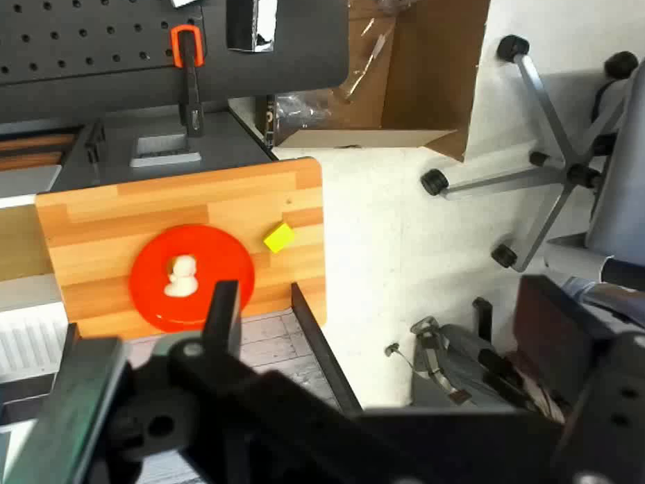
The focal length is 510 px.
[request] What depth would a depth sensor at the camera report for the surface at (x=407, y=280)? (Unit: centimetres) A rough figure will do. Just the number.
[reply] 150
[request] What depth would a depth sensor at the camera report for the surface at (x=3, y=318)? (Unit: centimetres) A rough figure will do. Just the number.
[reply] 71
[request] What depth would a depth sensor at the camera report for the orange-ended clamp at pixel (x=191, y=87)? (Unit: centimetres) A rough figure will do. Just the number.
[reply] 55
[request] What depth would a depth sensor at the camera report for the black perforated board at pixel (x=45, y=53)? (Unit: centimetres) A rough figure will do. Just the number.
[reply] 49
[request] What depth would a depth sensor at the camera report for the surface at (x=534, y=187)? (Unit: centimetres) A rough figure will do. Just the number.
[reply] 150
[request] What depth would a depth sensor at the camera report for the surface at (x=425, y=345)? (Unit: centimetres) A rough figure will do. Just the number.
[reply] 157
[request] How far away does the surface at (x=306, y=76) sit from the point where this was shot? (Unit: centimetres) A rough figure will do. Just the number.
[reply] 59
